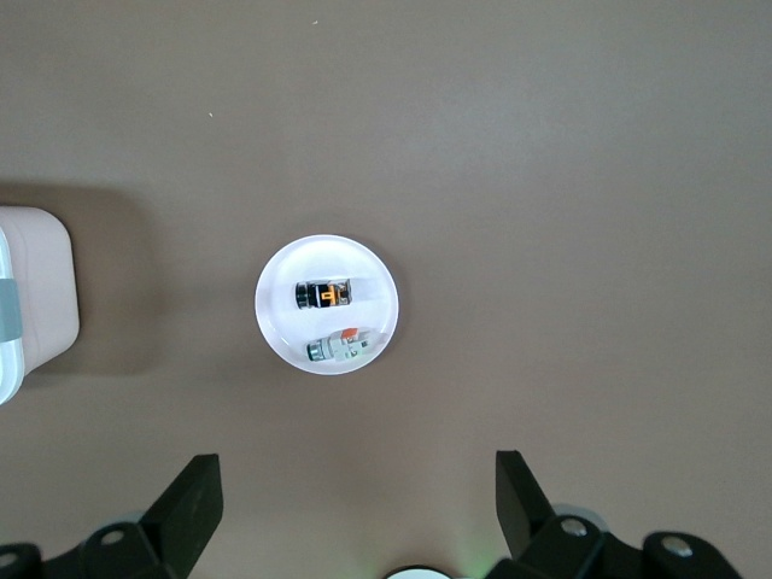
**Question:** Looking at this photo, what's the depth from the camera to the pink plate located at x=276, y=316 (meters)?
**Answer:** 0.615 meters

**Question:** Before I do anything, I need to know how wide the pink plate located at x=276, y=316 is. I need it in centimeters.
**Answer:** 18.6 centimeters

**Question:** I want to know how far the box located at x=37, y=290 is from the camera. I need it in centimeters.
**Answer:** 52.3 centimeters

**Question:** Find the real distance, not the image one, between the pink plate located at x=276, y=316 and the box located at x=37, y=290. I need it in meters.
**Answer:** 0.268 meters

